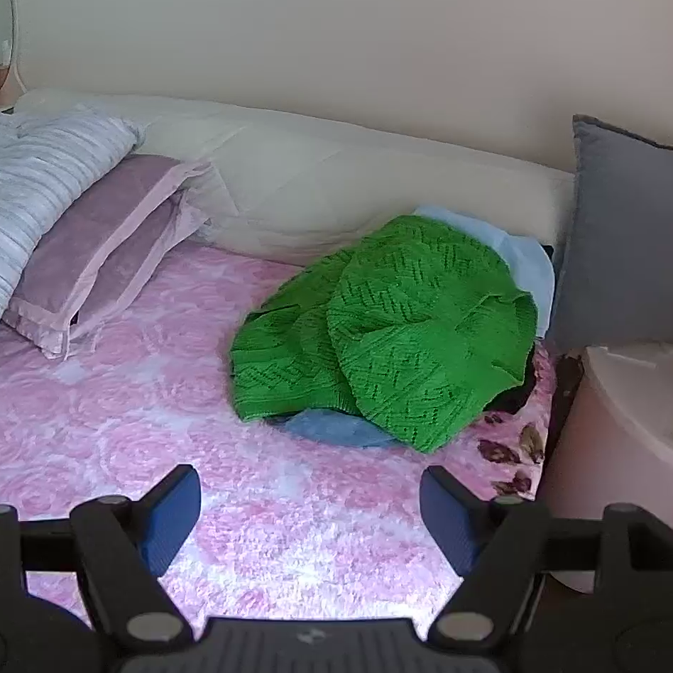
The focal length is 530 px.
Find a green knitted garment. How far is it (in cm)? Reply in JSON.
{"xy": [409, 327], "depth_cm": 63.7}
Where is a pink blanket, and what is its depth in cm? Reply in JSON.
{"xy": [307, 529], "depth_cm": 59.2}
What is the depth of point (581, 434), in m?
0.852
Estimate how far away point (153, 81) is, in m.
1.135
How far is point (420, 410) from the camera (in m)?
0.638
